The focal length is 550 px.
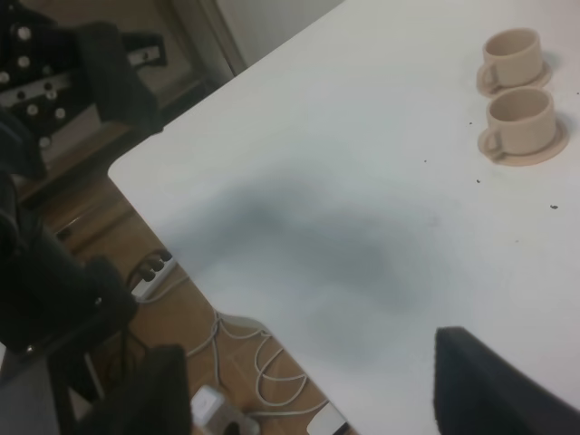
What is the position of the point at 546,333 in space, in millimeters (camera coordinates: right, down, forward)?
(173, 79, 381)

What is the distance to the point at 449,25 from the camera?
2.469ft

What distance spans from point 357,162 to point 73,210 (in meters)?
2.250

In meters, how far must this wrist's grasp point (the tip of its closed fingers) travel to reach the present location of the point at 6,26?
0.286

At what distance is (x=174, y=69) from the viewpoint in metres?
2.548

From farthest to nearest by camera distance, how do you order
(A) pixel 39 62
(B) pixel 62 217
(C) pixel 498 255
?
(B) pixel 62 217, (C) pixel 498 255, (A) pixel 39 62

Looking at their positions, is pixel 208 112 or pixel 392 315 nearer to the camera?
pixel 392 315

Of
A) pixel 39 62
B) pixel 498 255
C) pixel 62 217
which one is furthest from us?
pixel 62 217

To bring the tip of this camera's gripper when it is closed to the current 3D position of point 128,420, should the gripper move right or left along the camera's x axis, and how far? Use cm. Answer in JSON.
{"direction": "left", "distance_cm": 2.8}

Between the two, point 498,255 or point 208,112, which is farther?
point 208,112

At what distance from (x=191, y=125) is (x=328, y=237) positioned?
1.243 ft

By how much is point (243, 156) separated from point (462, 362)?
62.5 centimetres

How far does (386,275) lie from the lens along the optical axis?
1.571 ft

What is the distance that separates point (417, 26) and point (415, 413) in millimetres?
580

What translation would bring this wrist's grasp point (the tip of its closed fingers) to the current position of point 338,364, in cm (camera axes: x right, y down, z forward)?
(3.4, 8.4, 31.2)

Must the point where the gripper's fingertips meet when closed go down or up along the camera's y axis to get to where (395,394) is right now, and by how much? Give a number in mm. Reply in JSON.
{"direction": "down", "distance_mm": 95}

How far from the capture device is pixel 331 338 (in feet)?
1.485

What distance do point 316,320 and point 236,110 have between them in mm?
433

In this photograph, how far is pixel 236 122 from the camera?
0.782m

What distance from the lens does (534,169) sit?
50.4cm

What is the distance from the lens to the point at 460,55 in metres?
0.688

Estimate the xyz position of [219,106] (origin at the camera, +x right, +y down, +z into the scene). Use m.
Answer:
(-0.110, -0.170, 0.840)

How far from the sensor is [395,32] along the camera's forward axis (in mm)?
799

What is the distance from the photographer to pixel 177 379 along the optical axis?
0.351 feet

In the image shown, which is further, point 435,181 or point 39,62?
point 435,181

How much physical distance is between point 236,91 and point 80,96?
20.73 inches

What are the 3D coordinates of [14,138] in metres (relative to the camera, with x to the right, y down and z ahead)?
(-0.147, -0.043, 0.297)
